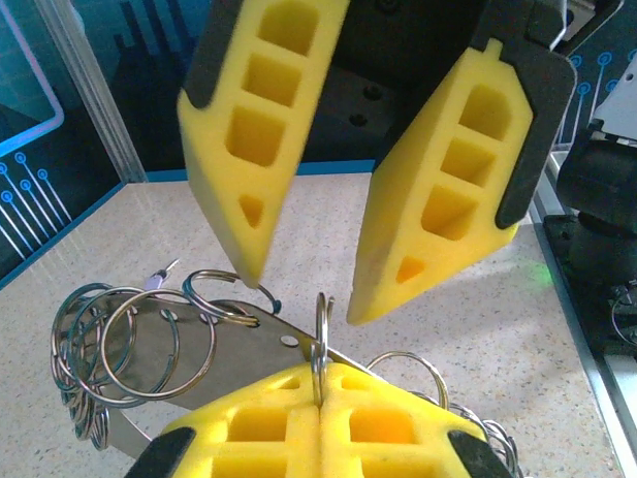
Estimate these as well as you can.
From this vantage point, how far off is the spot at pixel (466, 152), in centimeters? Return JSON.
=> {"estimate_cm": 8.6}
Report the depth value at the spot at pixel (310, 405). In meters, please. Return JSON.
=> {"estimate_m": 0.072}
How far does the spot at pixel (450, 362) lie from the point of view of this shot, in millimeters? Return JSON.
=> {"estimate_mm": 351}
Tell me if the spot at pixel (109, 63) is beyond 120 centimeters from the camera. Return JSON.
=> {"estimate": false}
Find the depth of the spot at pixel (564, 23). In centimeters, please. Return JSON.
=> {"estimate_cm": 8.5}
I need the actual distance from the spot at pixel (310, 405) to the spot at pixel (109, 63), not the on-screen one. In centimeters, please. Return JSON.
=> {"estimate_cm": 83.0}
